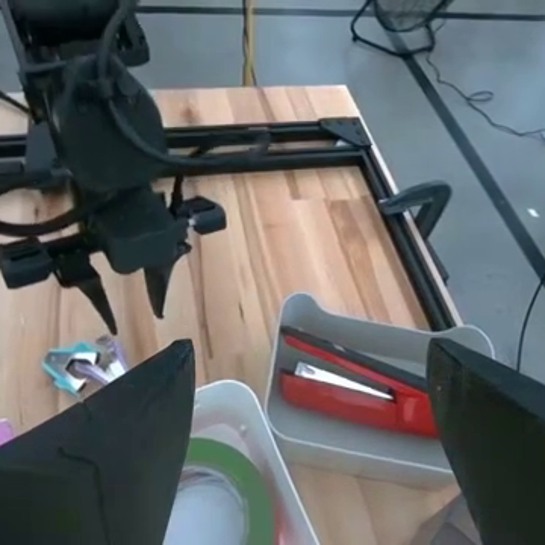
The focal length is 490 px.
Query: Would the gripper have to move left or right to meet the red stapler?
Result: Pretty sure it's right.
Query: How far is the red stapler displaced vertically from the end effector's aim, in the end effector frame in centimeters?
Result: Jog 19.4 cm down.
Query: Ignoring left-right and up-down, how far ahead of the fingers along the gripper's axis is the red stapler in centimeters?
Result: It's 28.5 cm.
